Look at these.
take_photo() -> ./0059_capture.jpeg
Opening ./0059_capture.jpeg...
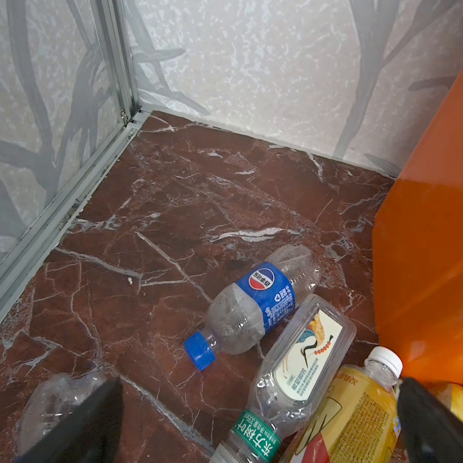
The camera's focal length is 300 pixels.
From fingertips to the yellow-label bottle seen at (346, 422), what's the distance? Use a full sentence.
The gap between the jaw tips and the yellow-label bottle seen at (346, 422) is about 18.0 centimeters.
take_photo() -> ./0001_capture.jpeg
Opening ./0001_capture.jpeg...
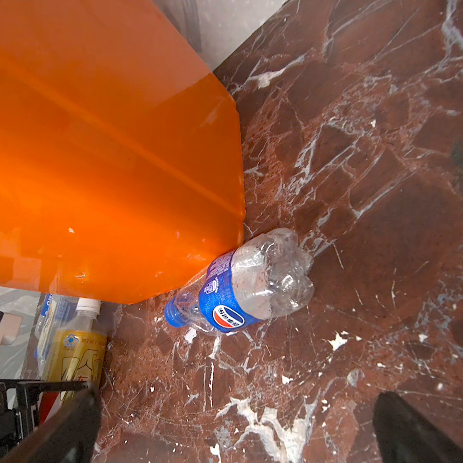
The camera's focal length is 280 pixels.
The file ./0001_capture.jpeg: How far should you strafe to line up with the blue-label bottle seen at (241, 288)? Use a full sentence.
The TCP must translate sideways to align with the blue-label bottle seen at (241, 288), by 0.9 centimeters right.
